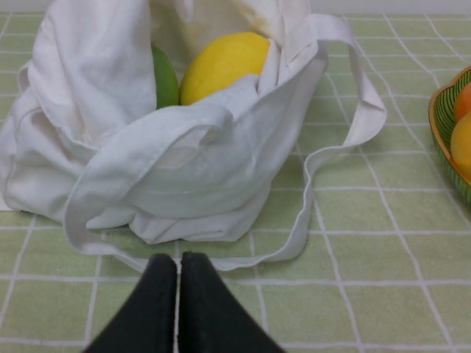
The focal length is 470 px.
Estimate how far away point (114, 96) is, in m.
0.232
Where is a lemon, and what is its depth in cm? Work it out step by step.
Location: (231, 58)
Opposite edges: (182, 80), (269, 43)
Apparent span = sqrt((269 - 182)^2 + (80 - 43)^2) = 95 px
Real span: about 6.6 cm
Distance from the camera = focal length * real span / apparent span = 470 * 6.6 / 95 = 32.7 cm
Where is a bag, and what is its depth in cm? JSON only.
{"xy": [108, 163], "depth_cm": 20.5}
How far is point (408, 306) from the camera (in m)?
0.263
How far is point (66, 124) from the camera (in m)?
0.224
